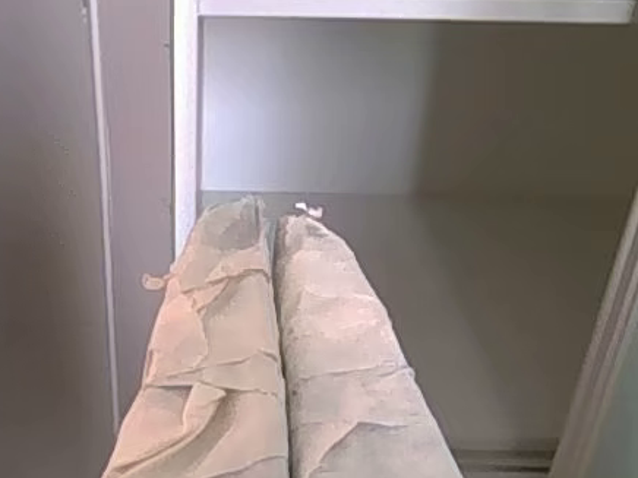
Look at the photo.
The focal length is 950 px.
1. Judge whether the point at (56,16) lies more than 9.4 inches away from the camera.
yes
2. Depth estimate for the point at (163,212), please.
around 26.3 inches
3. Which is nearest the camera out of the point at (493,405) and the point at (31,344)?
the point at (31,344)
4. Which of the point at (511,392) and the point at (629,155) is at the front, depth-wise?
the point at (511,392)
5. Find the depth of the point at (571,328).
around 45.1 inches
